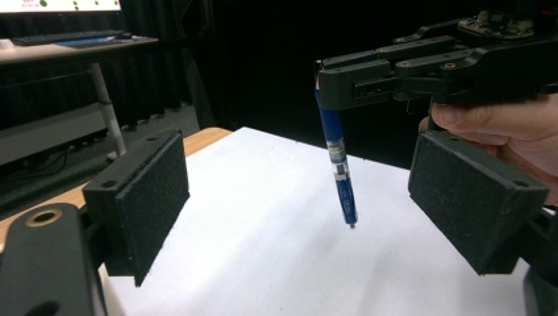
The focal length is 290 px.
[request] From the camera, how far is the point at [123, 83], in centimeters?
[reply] 208.4 centimeters
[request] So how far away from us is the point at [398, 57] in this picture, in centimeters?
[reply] 18.0 centimeters
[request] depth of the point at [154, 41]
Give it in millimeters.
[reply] 1204 millimeters
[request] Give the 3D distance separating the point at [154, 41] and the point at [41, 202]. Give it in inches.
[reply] 40.4 inches
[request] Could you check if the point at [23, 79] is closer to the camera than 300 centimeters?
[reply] Yes
